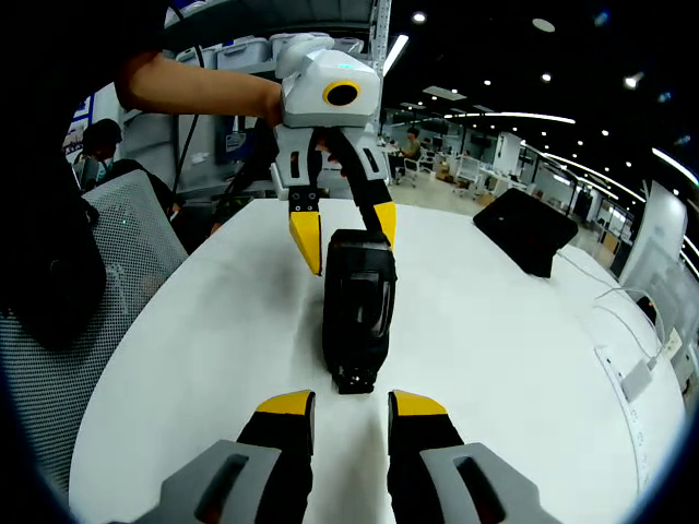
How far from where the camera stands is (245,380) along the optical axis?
0.479 ft

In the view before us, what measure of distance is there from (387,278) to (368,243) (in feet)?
0.080

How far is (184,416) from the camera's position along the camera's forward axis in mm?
108

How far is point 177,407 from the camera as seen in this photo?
0.368ft

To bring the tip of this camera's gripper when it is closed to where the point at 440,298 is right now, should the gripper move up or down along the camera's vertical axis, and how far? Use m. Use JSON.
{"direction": "up", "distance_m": 0.039}

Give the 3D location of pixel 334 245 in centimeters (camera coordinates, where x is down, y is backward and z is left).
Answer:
(-2.1, -14.3, 1.1)

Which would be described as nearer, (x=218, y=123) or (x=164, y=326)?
(x=164, y=326)

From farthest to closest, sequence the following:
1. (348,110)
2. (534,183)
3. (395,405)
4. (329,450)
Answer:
1. (534,183)
2. (348,110)
3. (329,450)
4. (395,405)

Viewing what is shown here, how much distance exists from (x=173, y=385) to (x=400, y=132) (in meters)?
5.854

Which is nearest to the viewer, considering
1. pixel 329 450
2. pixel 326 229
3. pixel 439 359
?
pixel 329 450

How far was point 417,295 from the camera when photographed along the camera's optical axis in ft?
0.808

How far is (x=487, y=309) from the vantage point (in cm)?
23.5

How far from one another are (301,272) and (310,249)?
0.107 metres

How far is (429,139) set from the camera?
4.646 meters

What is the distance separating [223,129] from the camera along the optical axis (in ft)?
6.509

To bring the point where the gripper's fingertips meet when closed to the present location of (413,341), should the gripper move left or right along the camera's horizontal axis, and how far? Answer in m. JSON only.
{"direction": "right", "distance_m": 0.050}

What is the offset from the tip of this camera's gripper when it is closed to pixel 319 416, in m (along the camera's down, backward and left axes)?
(0.029, -0.007, 0.026)

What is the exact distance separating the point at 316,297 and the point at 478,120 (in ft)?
20.599

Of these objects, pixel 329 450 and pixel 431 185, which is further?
pixel 431 185

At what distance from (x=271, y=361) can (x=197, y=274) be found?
0.170 metres

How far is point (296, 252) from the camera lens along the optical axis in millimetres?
306

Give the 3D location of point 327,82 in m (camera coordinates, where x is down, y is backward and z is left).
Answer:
(-0.141, -0.122, 0.018)

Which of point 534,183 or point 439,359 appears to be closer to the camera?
point 439,359

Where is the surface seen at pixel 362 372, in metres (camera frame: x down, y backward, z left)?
(0.063, -0.145, -0.007)

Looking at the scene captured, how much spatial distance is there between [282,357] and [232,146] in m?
2.473

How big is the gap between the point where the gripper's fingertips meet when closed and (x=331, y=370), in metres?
0.038

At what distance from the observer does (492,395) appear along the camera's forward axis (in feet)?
0.478
